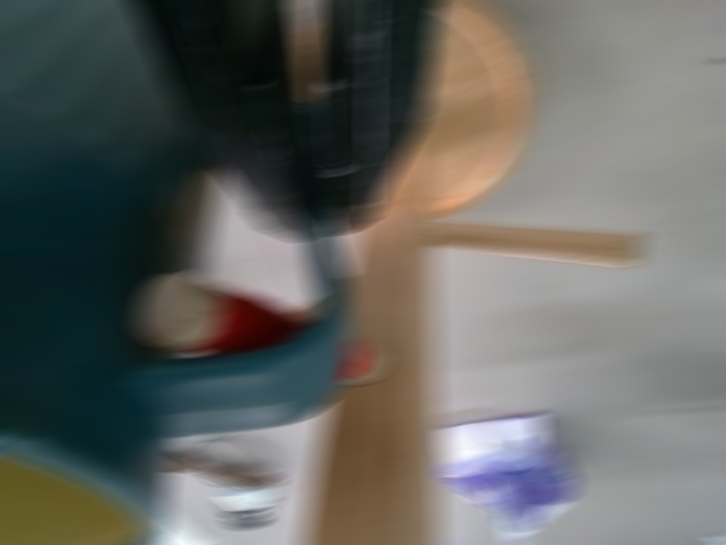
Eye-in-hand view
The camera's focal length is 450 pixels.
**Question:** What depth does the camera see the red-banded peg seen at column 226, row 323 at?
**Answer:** It's about 2.5 in away.

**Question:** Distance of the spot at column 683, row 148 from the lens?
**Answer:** Maybe 9.4 in.

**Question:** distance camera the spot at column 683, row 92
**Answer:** That's 8.7 in.

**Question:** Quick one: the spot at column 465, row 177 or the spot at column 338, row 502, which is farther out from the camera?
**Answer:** The spot at column 465, row 177 is deeper.

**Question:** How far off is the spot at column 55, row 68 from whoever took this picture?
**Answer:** I'd estimate 3.2 in.

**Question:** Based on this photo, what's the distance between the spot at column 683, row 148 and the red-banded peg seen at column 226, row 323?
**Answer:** They're about 10.5 in apart.

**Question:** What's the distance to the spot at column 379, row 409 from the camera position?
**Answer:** Around 4.3 in.

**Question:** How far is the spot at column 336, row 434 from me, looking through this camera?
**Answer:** I'd estimate 4.3 in.

